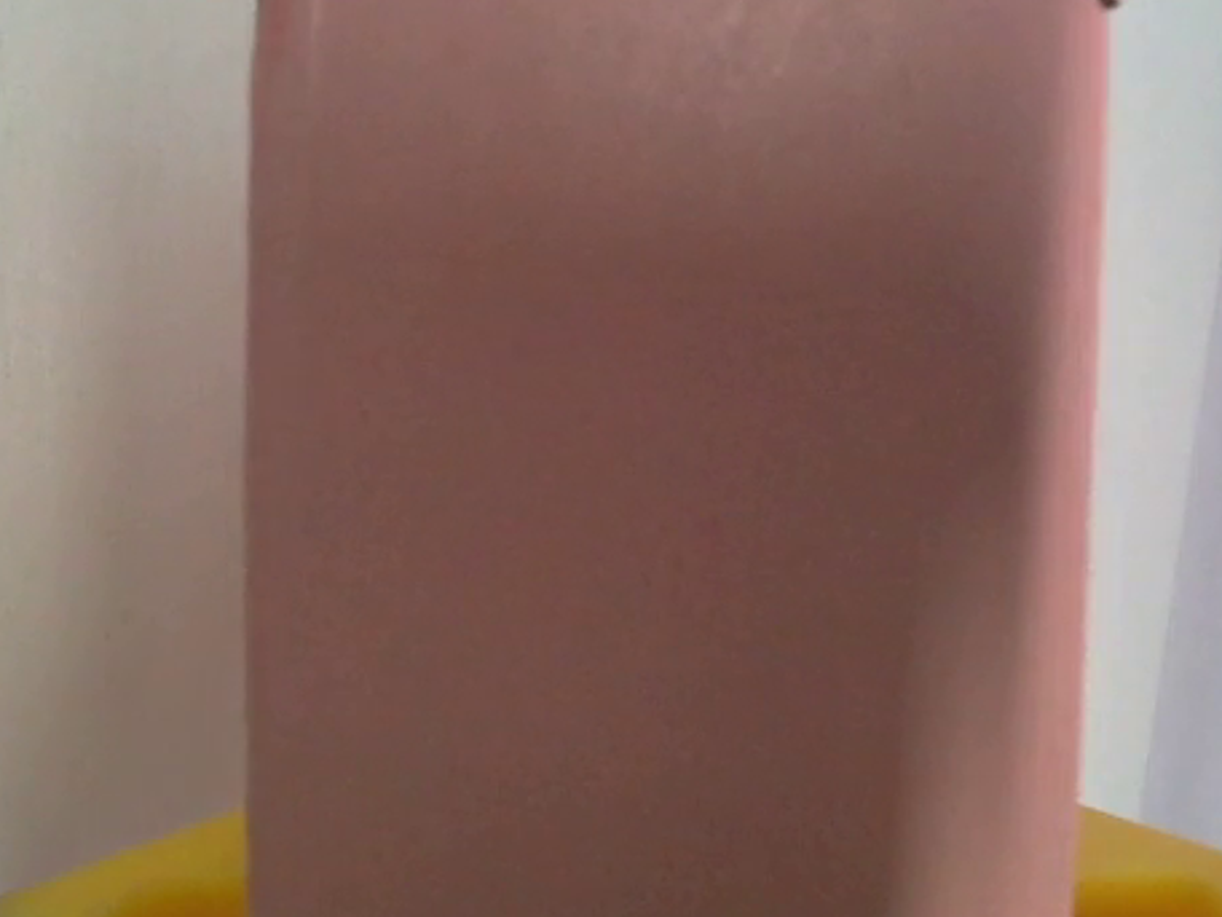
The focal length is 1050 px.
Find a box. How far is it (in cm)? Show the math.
Pixel: (676, 162)
Edge pixels: (250, 442), (1086, 457)
Span in the image = √((1086 - 250)² + (457 - 442)²) = 836 px
Real span ≈ 4.2 cm
Distance from the camera = focal length · real span / span in the image = 1050 · 4.2 / 836 = 5.3 cm
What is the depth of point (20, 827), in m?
0.116
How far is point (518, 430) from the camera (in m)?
0.051
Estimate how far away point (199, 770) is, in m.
0.131
